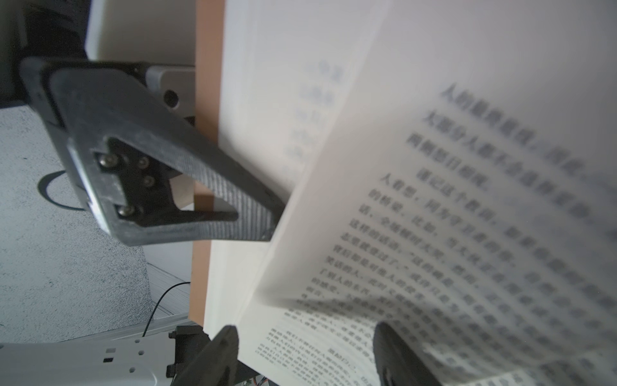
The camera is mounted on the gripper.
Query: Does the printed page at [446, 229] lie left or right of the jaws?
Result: right
